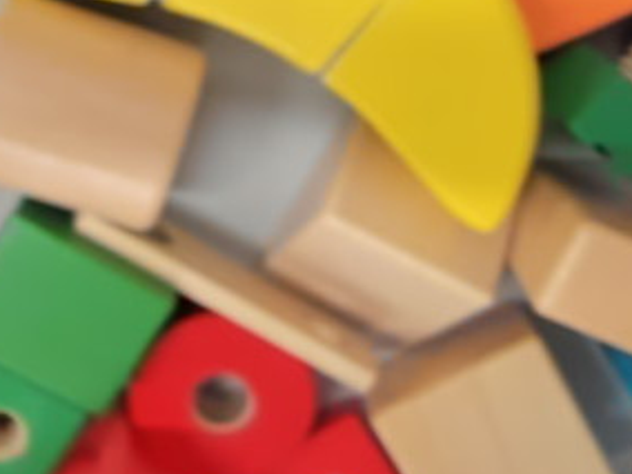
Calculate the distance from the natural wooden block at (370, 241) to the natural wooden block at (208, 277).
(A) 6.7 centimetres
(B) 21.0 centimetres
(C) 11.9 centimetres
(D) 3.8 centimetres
D
